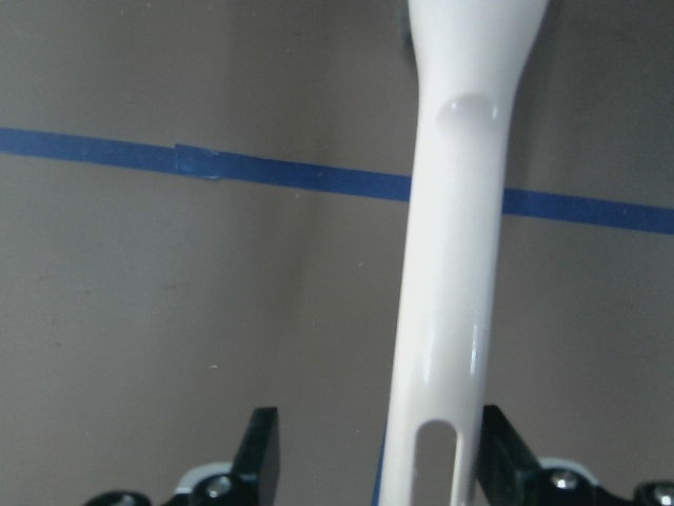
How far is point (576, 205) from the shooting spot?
18.7 centimetres

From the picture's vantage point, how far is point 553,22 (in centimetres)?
16.7

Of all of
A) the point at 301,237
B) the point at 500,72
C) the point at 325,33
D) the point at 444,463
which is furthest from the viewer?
the point at 444,463

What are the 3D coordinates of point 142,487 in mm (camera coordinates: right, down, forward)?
(-98, 116, 237)

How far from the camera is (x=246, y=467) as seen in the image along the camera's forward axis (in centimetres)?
11.3

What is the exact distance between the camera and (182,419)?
0.733 feet

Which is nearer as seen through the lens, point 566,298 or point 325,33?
point 325,33

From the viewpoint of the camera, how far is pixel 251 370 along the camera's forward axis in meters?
0.214

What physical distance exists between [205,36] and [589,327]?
188mm

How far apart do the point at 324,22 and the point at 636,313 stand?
0.168 meters

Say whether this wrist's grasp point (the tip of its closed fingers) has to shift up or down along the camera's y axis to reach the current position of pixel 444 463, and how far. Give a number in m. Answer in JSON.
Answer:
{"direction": "down", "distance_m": 0.039}

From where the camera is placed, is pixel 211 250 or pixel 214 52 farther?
pixel 211 250

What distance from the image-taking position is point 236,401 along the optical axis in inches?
8.63

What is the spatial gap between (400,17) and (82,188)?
0.449 ft

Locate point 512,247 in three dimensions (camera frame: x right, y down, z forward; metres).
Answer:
(0.067, -0.001, 0.193)

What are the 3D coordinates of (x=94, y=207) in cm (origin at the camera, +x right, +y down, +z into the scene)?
(-9.9, -1.7, 19.4)

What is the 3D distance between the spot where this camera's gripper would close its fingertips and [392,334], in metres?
0.053

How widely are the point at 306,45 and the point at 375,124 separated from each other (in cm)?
3.7

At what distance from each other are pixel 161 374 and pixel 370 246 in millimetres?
110

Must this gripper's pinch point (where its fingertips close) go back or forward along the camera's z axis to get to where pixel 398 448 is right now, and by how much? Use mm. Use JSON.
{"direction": "back", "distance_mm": 35}

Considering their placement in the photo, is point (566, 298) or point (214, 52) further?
point (566, 298)

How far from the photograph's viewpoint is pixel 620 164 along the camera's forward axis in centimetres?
18.1

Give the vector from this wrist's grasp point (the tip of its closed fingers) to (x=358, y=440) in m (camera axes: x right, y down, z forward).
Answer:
(-0.004, 0.027, 0.064)

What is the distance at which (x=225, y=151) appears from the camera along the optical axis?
18.5cm

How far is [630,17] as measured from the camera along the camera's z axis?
0.544 feet

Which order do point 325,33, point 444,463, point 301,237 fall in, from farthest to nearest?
point 444,463 → point 301,237 → point 325,33

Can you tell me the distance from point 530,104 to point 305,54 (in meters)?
0.083
